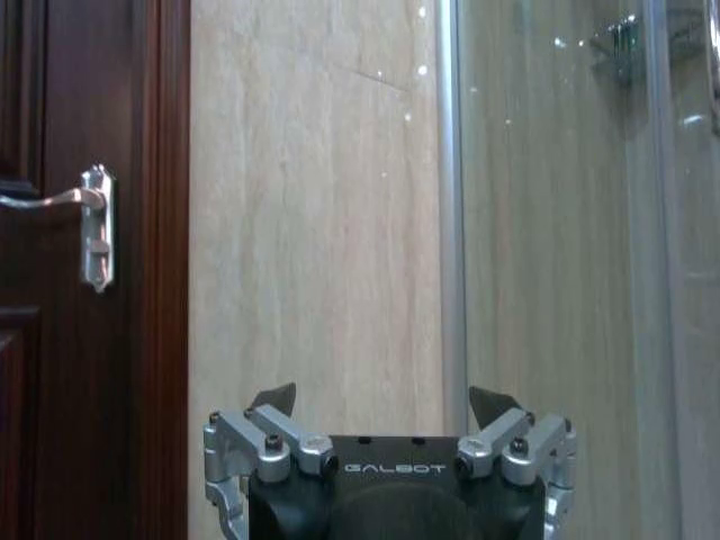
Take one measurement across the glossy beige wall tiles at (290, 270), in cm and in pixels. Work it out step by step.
Physical size ≈ 49.5 cm
Endpoints: (189, 270), (439, 270)
Size in the image = 439 − 189 = 250 px
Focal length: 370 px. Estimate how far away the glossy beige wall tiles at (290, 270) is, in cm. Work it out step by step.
Distance = focal length × physical size / size in the image = 370 × 49.5 / 250 = 73.3 cm
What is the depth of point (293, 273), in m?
0.644
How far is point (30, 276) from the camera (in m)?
0.560
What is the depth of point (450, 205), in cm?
80.5
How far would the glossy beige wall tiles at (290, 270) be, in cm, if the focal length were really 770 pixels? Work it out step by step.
Distance = focal length × physical size / size in the image = 770 × 49.5 / 250 = 152.5 cm
